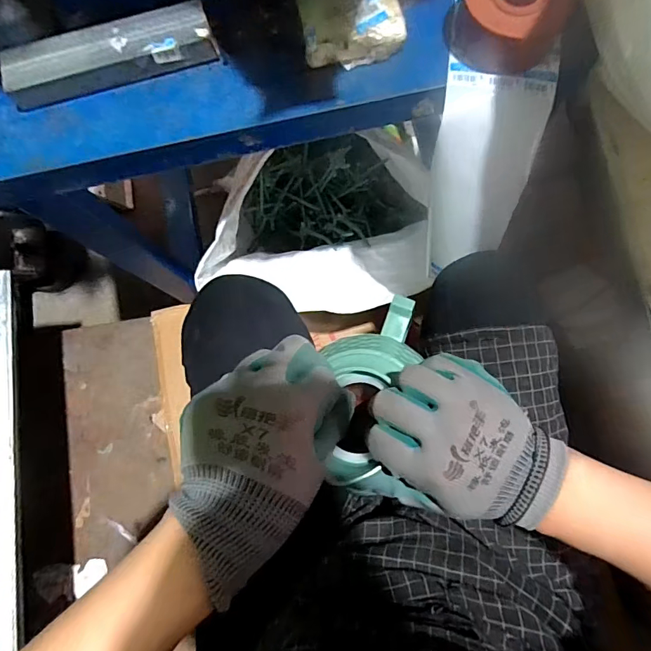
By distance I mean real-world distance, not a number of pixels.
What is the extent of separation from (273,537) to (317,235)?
70.7 centimetres

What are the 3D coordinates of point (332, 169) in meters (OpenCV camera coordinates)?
(0.016, -0.308, 0.861)

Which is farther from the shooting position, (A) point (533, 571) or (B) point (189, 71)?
(B) point (189, 71)

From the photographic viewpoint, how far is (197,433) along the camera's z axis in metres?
0.256

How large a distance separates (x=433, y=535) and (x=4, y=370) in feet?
2.257

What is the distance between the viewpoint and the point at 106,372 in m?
0.978

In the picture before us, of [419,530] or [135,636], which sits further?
[419,530]

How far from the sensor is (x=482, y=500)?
0.266 m

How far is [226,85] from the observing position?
0.452m

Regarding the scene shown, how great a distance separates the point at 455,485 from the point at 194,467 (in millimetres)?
155

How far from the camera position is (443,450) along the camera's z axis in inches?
10.08

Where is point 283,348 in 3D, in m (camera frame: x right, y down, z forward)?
(-0.025, 0.015, 0.276)

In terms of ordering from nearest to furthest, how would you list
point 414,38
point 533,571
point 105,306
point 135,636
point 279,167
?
point 135,636 < point 533,571 < point 414,38 < point 279,167 < point 105,306

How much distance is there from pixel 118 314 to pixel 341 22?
0.957m

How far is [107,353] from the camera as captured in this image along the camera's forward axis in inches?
38.54

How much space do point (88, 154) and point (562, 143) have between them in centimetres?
55.9

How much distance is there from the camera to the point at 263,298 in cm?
46.4

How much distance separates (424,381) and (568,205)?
41.7cm

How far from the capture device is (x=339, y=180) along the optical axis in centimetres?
94.0

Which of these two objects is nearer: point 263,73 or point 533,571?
point 533,571

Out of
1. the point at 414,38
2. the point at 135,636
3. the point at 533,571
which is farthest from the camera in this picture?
the point at 414,38

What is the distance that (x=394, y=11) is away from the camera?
0.420 metres

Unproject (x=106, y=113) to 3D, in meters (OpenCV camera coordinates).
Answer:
(-0.218, -0.212, 0.458)
